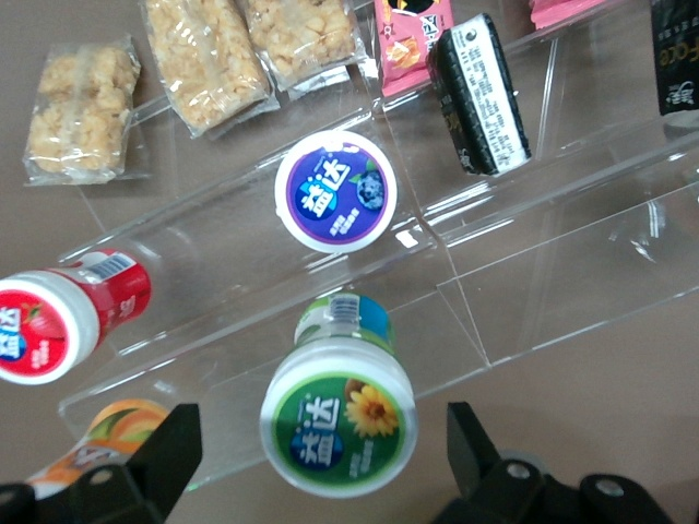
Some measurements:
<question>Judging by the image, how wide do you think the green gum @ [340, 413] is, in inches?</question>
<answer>2.0 in</answer>
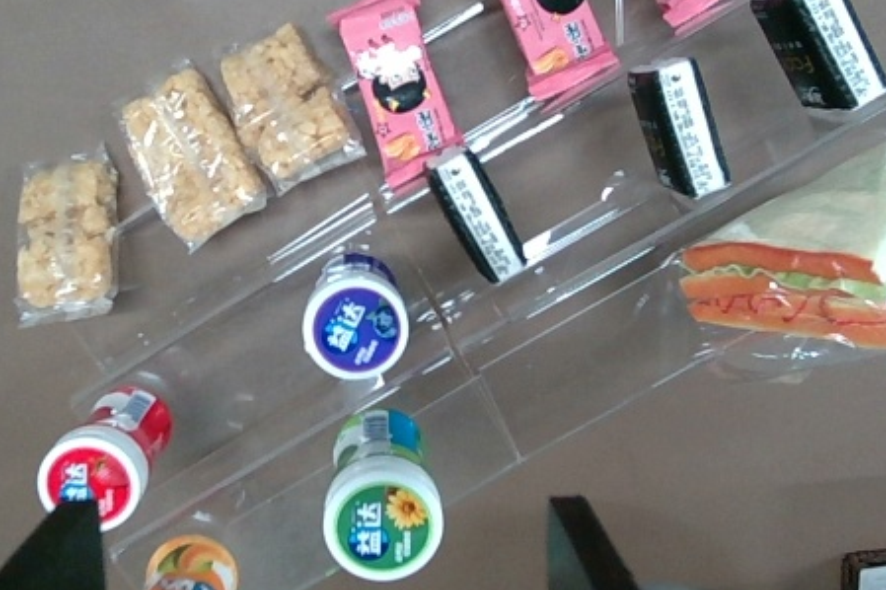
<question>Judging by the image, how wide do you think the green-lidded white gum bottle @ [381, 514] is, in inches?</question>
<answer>2.0 in</answer>
